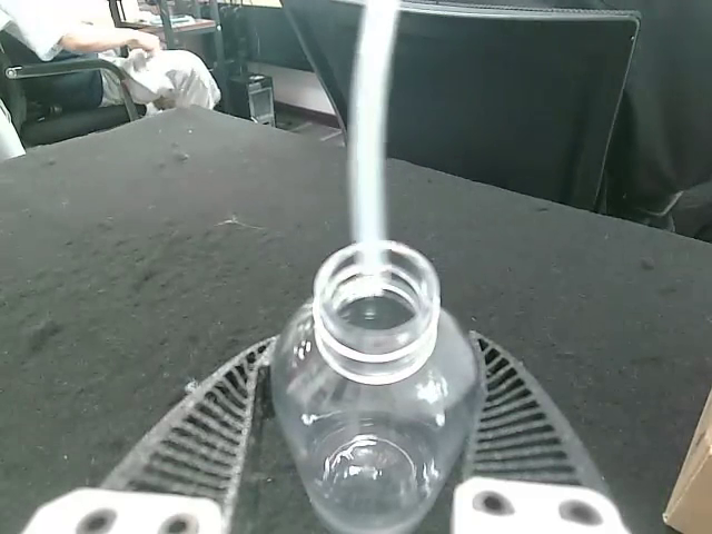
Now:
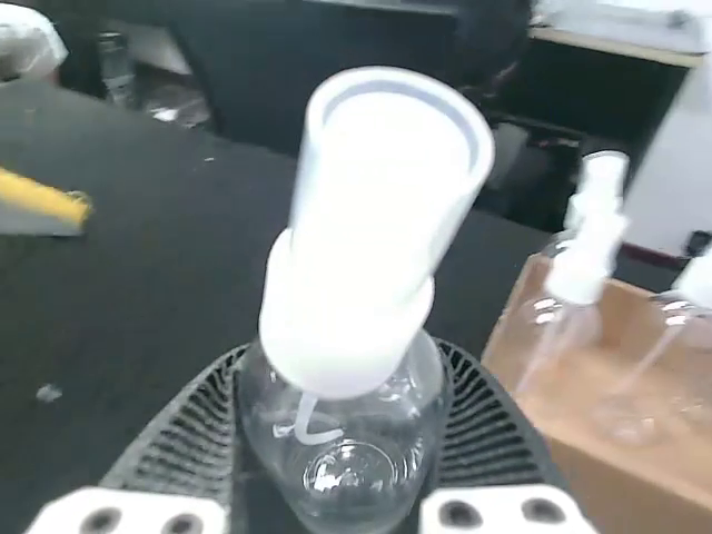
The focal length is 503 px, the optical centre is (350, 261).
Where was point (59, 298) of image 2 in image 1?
[206, 298]
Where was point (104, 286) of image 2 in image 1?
[248, 289]
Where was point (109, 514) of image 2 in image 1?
on the gripper
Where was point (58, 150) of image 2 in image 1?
[215, 163]
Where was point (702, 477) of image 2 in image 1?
out of view
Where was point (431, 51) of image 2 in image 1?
[601, 61]
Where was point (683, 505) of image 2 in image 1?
out of view
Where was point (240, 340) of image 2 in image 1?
hidden
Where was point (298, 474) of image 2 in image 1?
moved
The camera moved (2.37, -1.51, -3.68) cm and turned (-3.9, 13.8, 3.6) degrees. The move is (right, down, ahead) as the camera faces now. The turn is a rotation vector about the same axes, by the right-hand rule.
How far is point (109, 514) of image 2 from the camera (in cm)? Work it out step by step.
Match in image 1: it moves with the camera, so can't triangulate
Depth ≈ 7.5 cm
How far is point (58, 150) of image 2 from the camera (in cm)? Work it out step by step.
Match in image 1: (215, 163)
Lens distortion: small
Corrected for the turn = (215, 163) rotated by (3.9, -13.8, -3.6) degrees = (62, 128)
Disparity in y = 128 − 150 = -22 px
Pixels from centre = 128 − 261 = -133 px
Depth = (focal length × move down − pixels from centre × move ahead) ÷ disparity = (503 × (-1.51) − (-133) × (-3.68)) ÷ (-22) = (-759.53 − 489.44) ÷ (-22) = -1248.97 ÷ (-22) = 56.8 cm
